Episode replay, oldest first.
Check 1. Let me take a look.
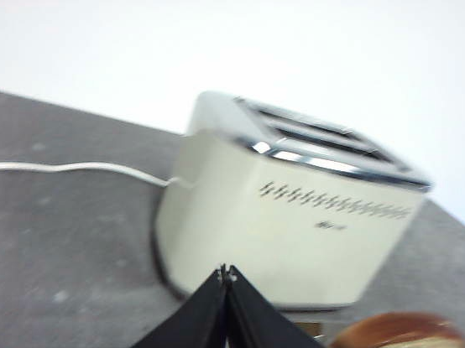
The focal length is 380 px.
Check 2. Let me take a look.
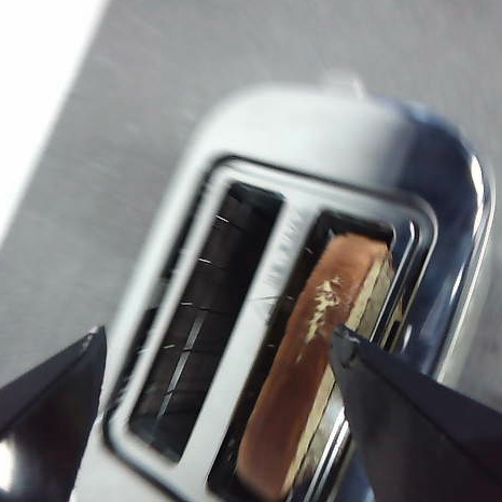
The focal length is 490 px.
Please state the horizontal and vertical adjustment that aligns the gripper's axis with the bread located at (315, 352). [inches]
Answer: Right: 1.3 in / down: 0.9 in
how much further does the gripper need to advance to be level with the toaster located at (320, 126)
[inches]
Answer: 5.2 in
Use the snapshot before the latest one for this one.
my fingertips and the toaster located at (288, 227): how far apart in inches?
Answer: 8.1 in
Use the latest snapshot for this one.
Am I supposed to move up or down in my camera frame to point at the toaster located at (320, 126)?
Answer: Up
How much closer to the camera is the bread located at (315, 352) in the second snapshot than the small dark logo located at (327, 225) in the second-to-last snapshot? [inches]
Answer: 6.9 in
